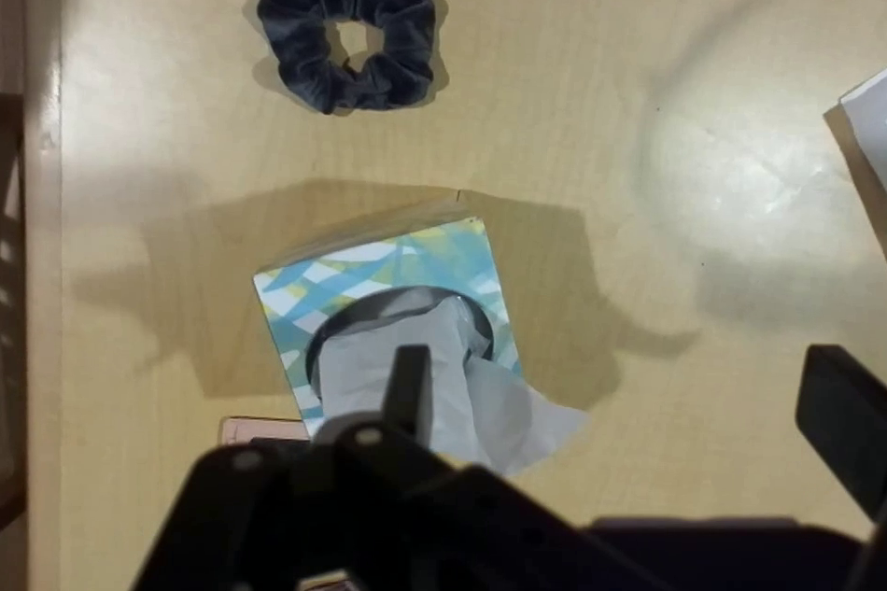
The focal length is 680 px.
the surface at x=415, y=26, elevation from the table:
1.9 centimetres
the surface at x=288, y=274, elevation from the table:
13.0 centimetres
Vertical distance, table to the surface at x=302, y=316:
13.1 centimetres
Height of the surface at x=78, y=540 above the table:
0.0 centimetres
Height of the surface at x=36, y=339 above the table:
0.0 centimetres
